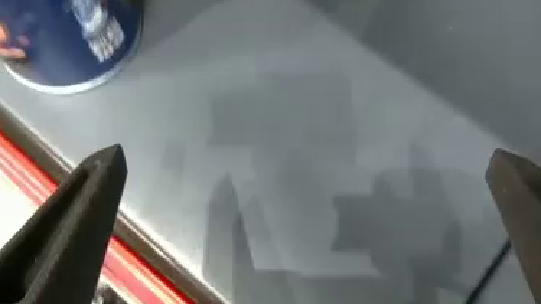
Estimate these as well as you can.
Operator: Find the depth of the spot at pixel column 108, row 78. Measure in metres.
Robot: Roughly 0.224 m from the viewpoint.
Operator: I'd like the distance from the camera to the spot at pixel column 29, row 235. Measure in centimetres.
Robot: Somewhere near 8.7 cm.
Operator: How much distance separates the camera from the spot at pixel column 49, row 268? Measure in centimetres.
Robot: The depth is 8.0 cm.
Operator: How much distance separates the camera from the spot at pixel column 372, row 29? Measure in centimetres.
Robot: 24.0 cm from the camera.
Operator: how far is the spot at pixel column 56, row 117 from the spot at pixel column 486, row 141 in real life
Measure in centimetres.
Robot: They're about 20.1 cm apart.
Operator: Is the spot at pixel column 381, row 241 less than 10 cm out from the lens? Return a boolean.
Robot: false
